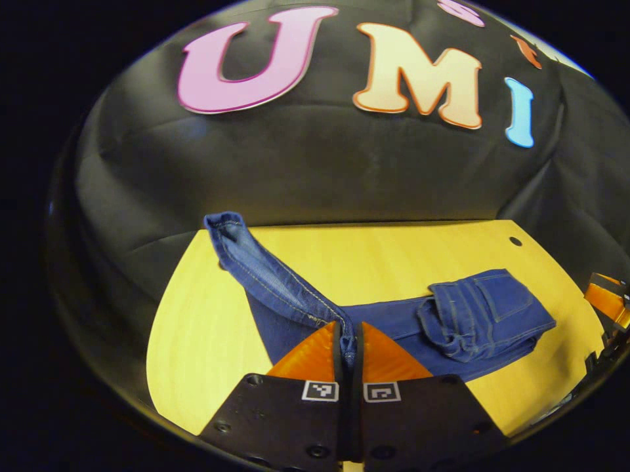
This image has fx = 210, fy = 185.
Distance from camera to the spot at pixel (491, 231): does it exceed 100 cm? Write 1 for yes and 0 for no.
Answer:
0
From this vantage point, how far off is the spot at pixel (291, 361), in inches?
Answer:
Close to 3.4 in.
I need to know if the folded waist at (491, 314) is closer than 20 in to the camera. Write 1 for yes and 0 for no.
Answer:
1
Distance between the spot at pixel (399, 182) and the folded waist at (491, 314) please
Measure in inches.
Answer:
Best guess: 14.7 in.
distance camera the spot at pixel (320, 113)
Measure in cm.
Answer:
Estimated at 32.9 cm.
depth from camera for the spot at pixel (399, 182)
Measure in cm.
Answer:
44.2 cm or so.
